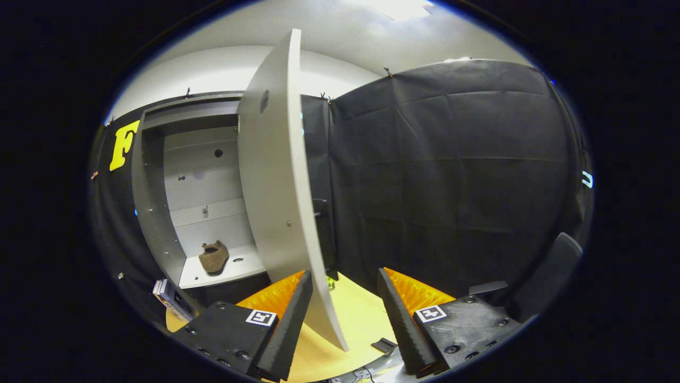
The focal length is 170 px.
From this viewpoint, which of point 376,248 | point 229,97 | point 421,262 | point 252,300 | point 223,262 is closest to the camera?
point 252,300

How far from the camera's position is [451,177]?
25.30 inches

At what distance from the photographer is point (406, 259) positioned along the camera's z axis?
33.93 inches

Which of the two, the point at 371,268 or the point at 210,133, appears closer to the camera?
the point at 210,133

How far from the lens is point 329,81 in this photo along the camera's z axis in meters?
1.179

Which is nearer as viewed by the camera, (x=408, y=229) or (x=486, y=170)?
(x=486, y=170)

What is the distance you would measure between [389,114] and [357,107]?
0.255 meters

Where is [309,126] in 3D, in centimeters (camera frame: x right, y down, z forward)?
(-22.9, -55.8, 107.0)

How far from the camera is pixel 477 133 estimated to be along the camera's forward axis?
1.677ft

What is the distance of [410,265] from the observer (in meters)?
0.845

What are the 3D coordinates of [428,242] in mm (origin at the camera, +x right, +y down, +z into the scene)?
(416, 249, 756)

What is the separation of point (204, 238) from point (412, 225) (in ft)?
3.192

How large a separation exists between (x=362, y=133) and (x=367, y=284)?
1.149 metres

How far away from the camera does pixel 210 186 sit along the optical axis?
564 mm

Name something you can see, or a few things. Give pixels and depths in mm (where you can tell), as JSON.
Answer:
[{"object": "shoe cabinet door", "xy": [279, 176]}, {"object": "single brown shoe", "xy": [214, 257], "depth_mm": 419}, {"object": "black cloth wall", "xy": [451, 176], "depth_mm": 640}]

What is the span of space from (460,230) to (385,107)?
2.618ft

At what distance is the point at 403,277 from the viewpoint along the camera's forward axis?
0.118 metres

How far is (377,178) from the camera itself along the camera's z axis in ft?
3.064
